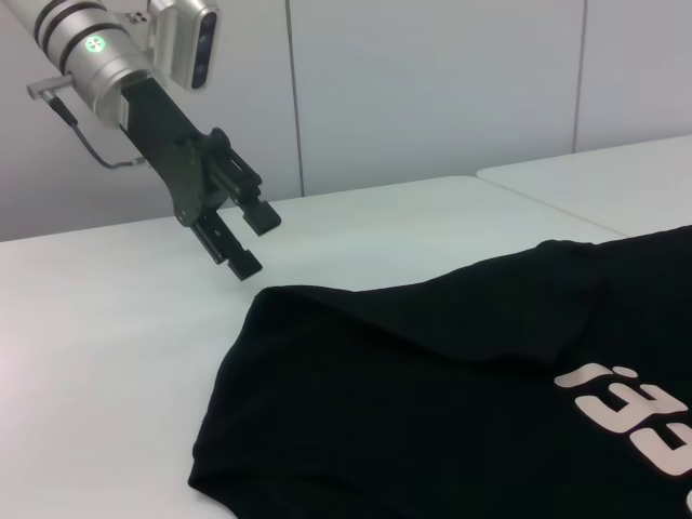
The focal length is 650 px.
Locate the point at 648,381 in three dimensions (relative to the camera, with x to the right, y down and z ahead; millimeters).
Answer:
(172, 70, 384)

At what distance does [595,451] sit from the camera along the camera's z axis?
0.33m

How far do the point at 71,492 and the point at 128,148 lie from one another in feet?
1.75

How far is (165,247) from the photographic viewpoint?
65.9 cm

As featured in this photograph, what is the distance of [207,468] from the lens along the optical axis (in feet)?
1.07

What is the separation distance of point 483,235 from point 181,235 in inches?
12.37

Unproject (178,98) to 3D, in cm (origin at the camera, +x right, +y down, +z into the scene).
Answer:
(-20.5, -19.2, 77.9)

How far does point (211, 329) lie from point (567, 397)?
25.4 centimetres

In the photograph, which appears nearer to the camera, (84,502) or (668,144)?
(84,502)

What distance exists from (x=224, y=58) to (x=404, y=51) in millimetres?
229

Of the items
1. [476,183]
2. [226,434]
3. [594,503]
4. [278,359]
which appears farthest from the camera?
[476,183]

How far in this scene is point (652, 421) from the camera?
1.141ft

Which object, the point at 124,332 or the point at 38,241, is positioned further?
the point at 38,241

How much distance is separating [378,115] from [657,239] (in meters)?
0.40

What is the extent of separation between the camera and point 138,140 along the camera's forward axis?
0.46 metres

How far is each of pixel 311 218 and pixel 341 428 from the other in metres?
0.40

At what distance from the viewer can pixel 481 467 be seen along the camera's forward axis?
320 millimetres

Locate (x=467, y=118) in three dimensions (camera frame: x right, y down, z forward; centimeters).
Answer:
(15.8, -19.6, 90.1)

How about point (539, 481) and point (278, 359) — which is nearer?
point (539, 481)

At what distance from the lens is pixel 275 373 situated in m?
0.40

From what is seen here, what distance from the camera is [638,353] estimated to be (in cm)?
41.5

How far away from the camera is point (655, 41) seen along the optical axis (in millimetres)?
944

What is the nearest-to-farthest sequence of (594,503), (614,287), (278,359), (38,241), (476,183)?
(594,503)
(278,359)
(614,287)
(38,241)
(476,183)
